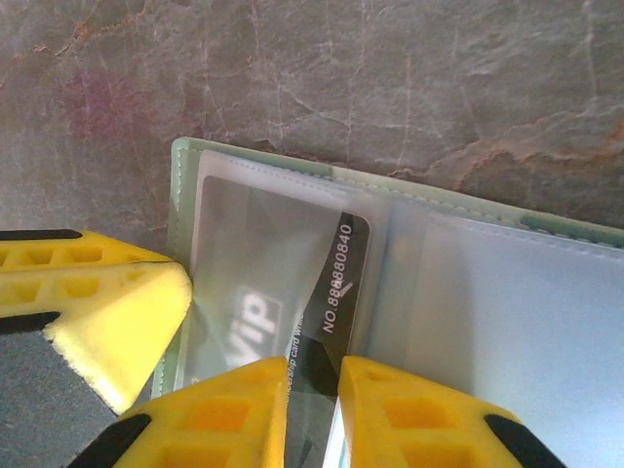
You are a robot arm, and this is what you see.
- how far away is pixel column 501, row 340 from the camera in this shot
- 7.6 cm.
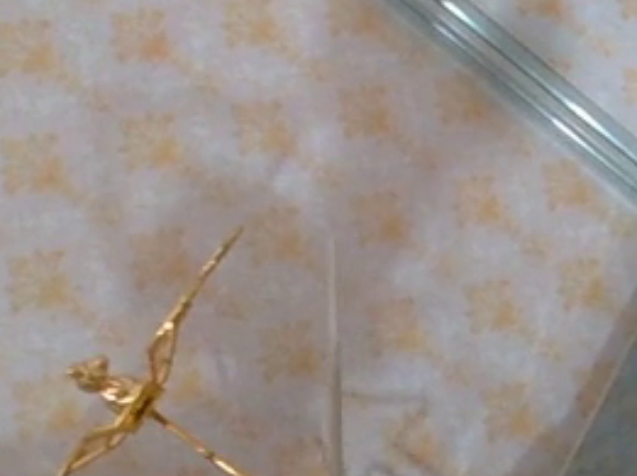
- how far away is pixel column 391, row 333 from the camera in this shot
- 79.2 cm.
